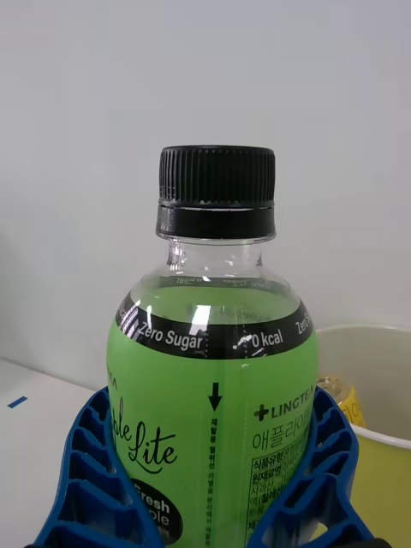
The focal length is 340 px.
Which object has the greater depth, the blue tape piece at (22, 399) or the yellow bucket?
blue tape piece
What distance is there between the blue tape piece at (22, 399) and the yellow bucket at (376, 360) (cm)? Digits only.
65.2
